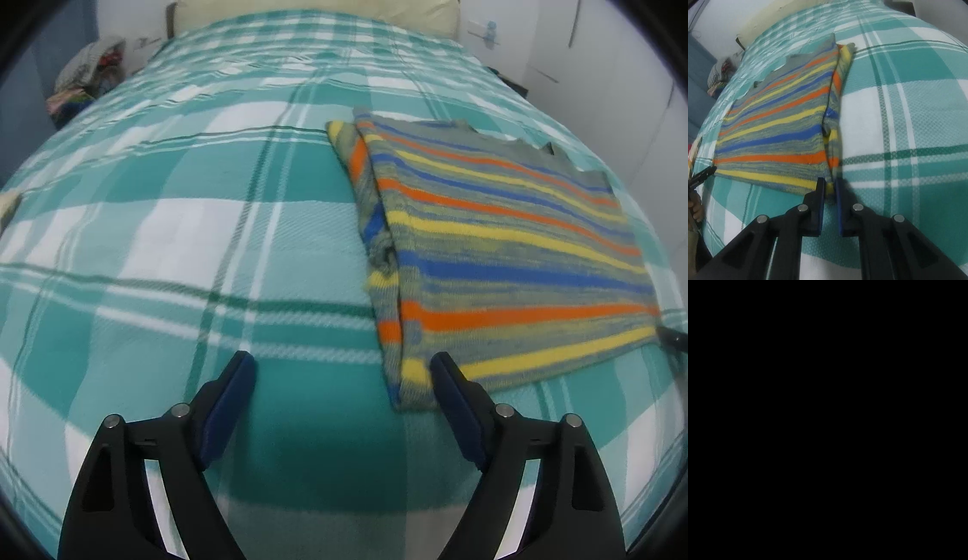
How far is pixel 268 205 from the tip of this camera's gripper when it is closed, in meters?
0.103

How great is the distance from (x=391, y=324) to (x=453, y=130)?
0.240 meters

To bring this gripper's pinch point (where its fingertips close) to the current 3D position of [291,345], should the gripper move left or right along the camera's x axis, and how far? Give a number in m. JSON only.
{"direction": "left", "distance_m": 0.021}

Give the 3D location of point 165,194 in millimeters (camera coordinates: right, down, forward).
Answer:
(-134, -70, 162)

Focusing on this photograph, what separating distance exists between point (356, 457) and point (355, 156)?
179mm

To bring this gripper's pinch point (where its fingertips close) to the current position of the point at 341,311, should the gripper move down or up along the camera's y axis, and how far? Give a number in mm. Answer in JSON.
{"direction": "up", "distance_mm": 23}

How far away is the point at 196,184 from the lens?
0.168 meters

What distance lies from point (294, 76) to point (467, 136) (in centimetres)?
31.8

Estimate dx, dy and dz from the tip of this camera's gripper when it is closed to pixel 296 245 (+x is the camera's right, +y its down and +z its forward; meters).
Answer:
(-0.024, -0.057, 0.015)

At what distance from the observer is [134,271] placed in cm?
12.5

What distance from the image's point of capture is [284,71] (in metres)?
0.388

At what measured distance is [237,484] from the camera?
0.078 metres

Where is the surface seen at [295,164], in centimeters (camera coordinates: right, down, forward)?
(-3.4, -9.1, 18.4)

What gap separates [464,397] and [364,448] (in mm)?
44

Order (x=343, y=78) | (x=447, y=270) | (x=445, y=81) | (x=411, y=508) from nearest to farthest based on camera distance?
1. (x=411, y=508)
2. (x=447, y=270)
3. (x=343, y=78)
4. (x=445, y=81)

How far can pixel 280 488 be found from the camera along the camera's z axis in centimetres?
7.9

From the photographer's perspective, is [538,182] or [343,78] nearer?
[538,182]

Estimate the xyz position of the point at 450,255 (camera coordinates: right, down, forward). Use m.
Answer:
(0.058, -0.016, 0.131)

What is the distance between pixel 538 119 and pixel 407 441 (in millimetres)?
649

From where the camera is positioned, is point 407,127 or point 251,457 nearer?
point 251,457

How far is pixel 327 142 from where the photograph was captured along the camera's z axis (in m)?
0.204

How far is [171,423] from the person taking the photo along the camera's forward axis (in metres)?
0.060

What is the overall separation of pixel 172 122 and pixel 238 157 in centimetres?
17.3

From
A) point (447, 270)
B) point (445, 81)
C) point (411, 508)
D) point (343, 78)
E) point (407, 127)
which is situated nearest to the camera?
point (411, 508)

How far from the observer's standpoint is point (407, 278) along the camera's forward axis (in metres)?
0.120

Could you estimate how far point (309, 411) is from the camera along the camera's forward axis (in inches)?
3.88

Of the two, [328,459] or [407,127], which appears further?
[407,127]
